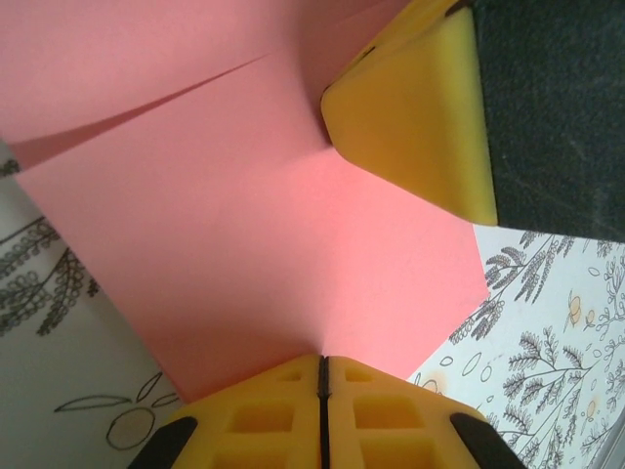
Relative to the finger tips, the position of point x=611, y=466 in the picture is lower.
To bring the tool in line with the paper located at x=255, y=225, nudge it left.
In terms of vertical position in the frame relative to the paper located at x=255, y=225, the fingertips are further down.
